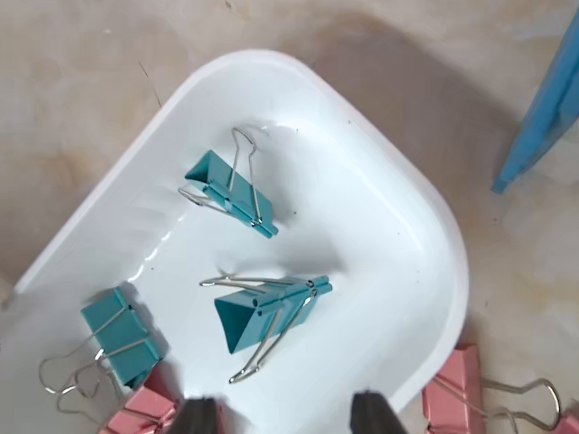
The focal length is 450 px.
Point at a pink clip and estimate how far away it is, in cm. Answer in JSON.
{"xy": [456, 431], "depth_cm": 20.6}
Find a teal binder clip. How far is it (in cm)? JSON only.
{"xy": [230, 195], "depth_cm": 23.9}
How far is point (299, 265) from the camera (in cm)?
25.9
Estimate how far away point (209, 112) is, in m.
0.252
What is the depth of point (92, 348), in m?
0.296
